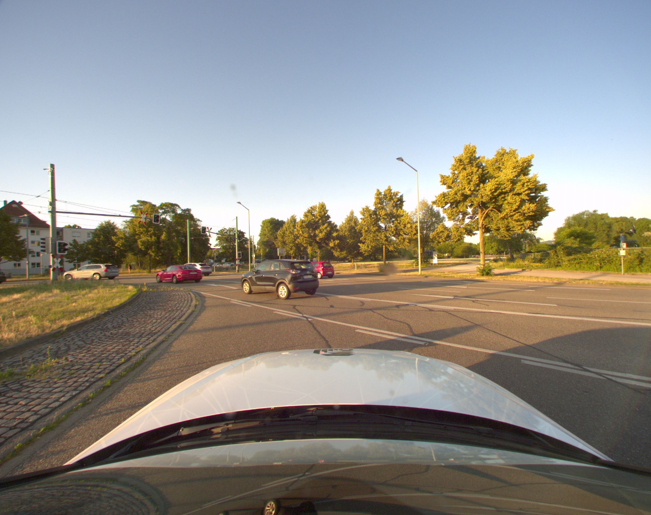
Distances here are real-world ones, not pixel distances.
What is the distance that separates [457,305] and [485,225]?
14.5 meters

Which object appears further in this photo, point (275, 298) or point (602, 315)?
point (275, 298)

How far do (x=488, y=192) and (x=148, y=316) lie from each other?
747 inches

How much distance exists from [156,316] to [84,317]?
1470 mm

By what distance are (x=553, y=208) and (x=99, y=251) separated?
208 ft

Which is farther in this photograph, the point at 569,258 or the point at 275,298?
the point at 569,258

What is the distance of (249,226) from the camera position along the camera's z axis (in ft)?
123

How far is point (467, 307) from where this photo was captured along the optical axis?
7.59 m

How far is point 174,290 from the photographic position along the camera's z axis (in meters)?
12.7

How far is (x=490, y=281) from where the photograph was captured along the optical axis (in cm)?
1618

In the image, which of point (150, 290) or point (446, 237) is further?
point (446, 237)

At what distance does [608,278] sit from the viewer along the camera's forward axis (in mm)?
15081

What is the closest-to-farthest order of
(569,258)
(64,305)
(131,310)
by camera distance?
(131,310)
(64,305)
(569,258)

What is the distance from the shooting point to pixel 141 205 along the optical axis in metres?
44.8

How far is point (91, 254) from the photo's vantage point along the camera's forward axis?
44.1 metres

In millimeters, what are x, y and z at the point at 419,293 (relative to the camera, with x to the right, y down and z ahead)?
(4030, 1638, 10972)

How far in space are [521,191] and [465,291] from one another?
9160 millimetres

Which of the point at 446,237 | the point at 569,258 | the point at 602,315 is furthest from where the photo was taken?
the point at 569,258

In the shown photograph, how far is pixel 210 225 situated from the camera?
32469mm

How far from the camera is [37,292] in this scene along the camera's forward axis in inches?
454

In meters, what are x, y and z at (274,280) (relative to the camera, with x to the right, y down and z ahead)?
(-2.28, 0.98, 10.07)

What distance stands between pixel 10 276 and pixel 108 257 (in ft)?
67.4

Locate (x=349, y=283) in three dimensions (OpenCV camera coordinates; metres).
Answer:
(1.23, 1.74, 15.71)
